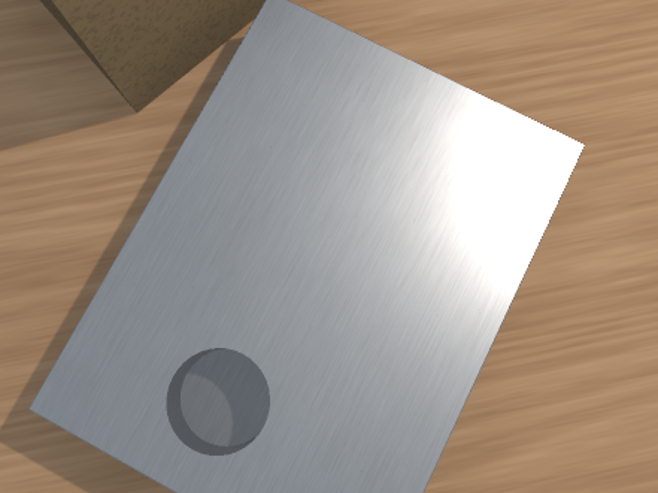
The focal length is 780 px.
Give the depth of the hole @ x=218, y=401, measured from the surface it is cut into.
3.2 cm

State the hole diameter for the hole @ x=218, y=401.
4.1 cm

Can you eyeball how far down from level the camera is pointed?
82 degrees

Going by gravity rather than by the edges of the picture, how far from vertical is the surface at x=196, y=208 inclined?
90 degrees

